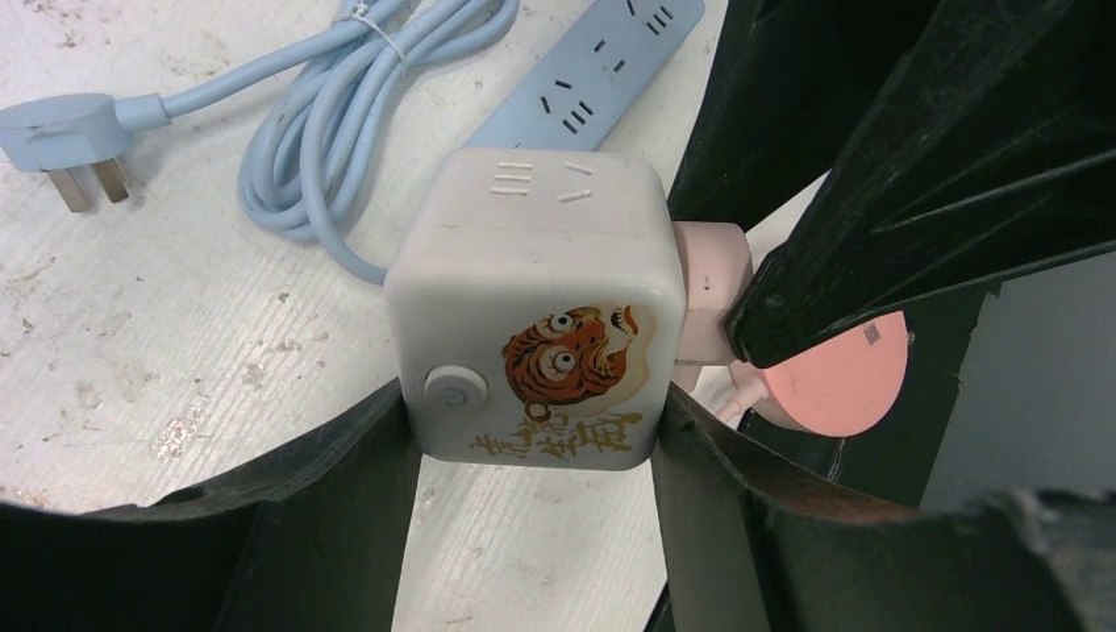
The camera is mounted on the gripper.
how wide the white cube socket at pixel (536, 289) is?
I'd put it at 2.1 in.
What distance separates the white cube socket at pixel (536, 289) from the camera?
The depth is 4.0 in.
